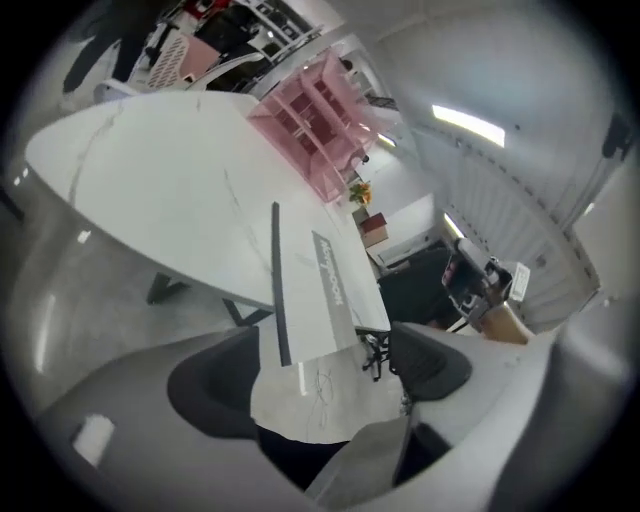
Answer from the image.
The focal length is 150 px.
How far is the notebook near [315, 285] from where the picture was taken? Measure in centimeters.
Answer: 19.9 cm or so.
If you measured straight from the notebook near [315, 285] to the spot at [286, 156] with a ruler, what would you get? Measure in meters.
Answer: 0.336 m or so.
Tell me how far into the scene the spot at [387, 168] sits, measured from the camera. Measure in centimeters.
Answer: I'd estimate 401.6 cm.
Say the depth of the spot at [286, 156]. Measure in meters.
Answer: 0.342 m from the camera.
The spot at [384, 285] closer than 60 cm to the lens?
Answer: no
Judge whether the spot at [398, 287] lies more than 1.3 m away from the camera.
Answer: no
